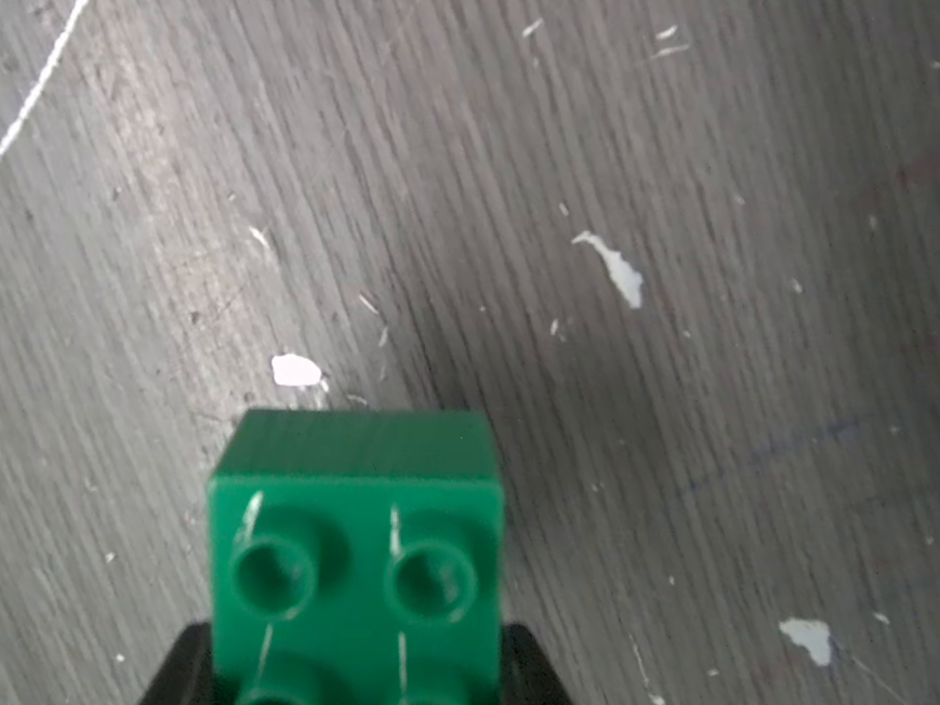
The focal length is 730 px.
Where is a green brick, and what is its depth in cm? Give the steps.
Location: (354, 503)
Edges: (213, 649), (499, 649)
Apparent size = 499 − 213 = 286 px
True size ≈ 3.1 cm
Distance = focal length × true size ÷ apparent size = 730 × 3.1 ÷ 286 = 7.9 cm
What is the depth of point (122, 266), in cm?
13.9
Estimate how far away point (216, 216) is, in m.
0.135
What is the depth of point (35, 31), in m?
0.134
